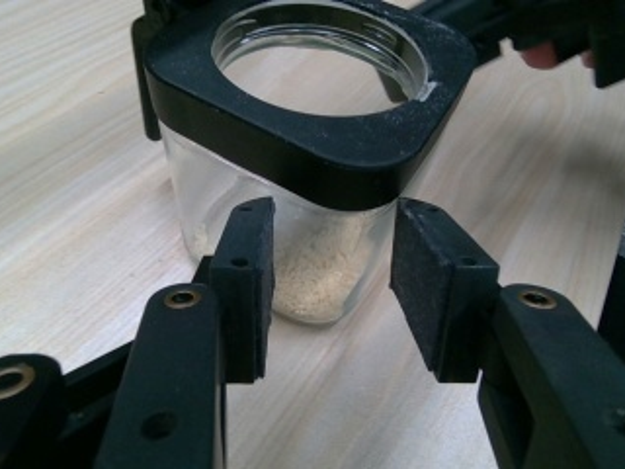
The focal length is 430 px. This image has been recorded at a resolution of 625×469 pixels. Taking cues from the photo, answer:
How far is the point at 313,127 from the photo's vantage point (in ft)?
0.31

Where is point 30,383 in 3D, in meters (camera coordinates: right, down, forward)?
(-0.037, 0.020, 0.054)

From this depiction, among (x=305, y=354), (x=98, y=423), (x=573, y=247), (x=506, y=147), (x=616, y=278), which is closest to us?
(x=98, y=423)

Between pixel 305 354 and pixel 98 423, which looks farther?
pixel 305 354

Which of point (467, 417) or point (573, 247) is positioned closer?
point (467, 417)

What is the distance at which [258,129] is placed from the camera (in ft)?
0.31

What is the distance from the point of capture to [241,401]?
134 millimetres

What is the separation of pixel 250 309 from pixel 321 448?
0.07 meters

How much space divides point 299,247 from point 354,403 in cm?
6.1

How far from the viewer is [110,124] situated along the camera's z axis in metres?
0.20

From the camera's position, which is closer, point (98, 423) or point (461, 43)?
point (98, 423)

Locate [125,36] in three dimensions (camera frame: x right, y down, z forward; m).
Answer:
(-0.112, -0.119, 0.251)

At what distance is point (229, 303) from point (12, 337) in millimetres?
107

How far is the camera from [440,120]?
0.337ft

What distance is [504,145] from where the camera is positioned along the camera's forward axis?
23.1 centimetres

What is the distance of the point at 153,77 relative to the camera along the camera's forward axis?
0.10 m

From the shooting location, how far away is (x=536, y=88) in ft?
0.89

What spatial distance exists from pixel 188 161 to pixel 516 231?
152 mm

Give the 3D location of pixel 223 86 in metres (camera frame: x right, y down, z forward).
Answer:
(-0.020, -0.033, 0.094)

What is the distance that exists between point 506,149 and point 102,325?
210 mm

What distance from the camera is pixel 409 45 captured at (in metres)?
0.12

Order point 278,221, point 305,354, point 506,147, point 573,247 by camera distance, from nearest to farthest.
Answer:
1. point 278,221
2. point 305,354
3. point 573,247
4. point 506,147

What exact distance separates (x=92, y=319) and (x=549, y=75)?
0.30 meters
